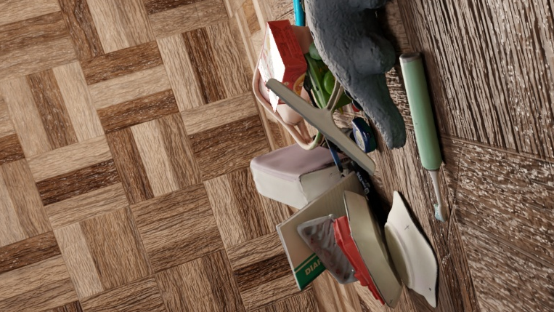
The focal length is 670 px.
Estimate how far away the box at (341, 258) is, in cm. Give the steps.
Edge pixels: (341, 216), (380, 302)
True size parallel to the image plane ≈ 17.2 cm
Size in pixels = √((380 − 341)² + (302 − 216)²) = 94 px
Distance from the camera = focal length × true size / size in pixels = 670 × 17.2 / 94 = 122.6 cm
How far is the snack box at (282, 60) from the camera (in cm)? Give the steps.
Edge pixels: (268, 21), (280, 103)
True size parallel to the image plane ≈ 14.8 cm
Size in pixels = √((280 − 268)² + (103 − 21)²) = 83 px
Distance from the camera = focal length × true size / size in pixels = 670 × 14.8 / 83 = 119.5 cm
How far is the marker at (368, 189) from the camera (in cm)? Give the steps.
Edge pixels: (351, 161), (382, 226)
True size parallel to the image plane ≈ 13.3 cm
Size in pixels = √((382 − 351)² + (226 − 161)²) = 72 px
Distance from the camera = focal length × true size / size in pixels = 670 × 13.3 / 72 = 123.8 cm
